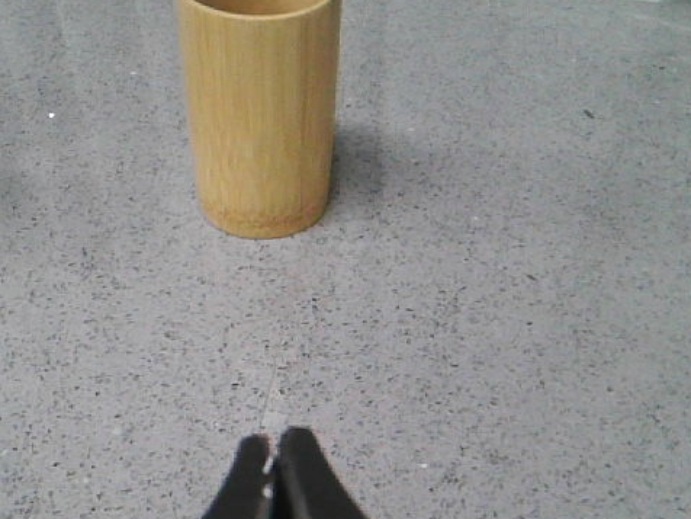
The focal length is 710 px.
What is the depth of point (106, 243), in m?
0.40
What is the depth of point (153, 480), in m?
0.30
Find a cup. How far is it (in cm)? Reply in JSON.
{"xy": [259, 18], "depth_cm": 30.5}
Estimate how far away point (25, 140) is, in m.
0.47
